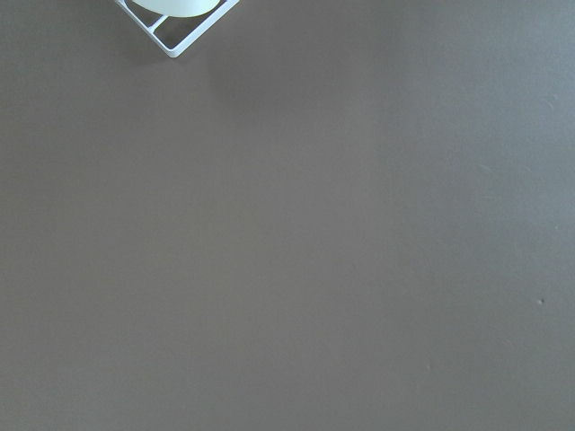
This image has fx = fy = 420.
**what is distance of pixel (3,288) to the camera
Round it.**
About 33 cm from the camera.

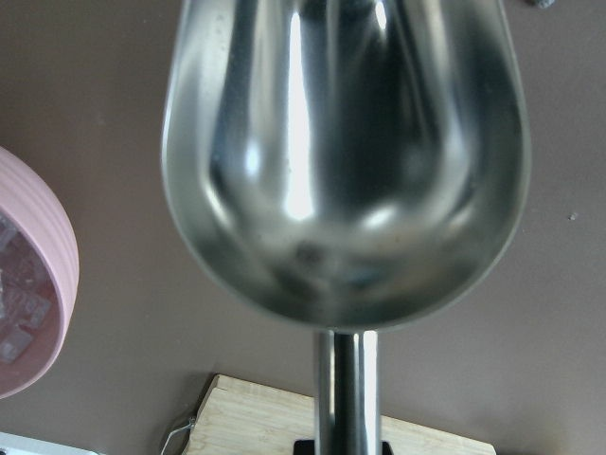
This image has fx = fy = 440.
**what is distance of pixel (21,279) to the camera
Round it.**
About 32 cm from the camera.

